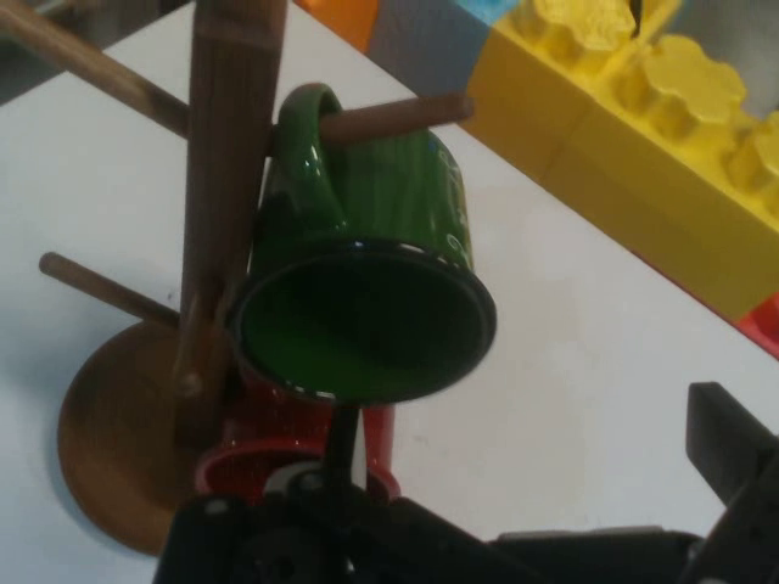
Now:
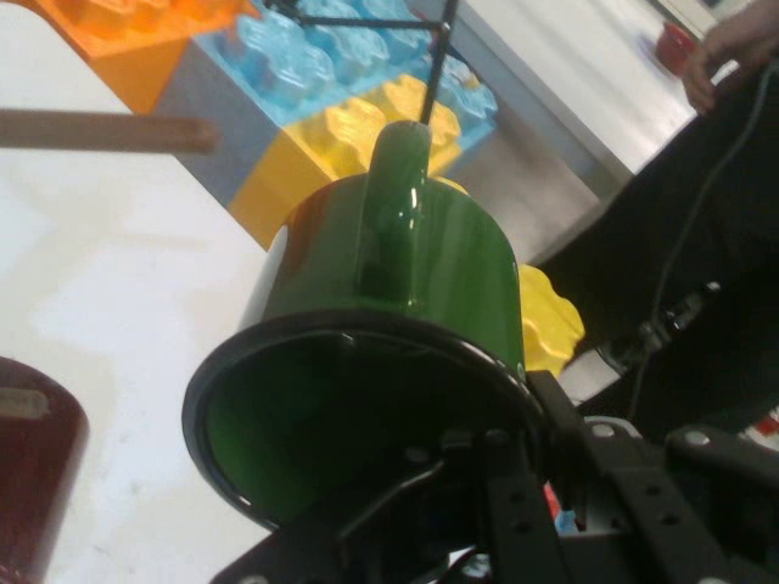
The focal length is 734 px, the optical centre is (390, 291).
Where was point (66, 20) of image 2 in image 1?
out of view
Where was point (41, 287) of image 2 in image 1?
hidden
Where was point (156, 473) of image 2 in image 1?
hidden
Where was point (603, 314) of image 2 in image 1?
out of view
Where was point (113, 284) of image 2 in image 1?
hidden
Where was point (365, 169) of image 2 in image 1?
[584, 46]
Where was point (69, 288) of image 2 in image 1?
hidden
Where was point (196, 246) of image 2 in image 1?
hidden
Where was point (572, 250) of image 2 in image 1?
out of view
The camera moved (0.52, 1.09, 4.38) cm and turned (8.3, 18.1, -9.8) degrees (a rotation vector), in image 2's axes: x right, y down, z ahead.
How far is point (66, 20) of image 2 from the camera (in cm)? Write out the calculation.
Same point in image 1: out of view, so can't triangulate
Depth ≈ 79.3 cm
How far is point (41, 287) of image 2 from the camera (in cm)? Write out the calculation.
Same point in image 1: hidden, so can't triangulate
Depth ≈ 46.1 cm
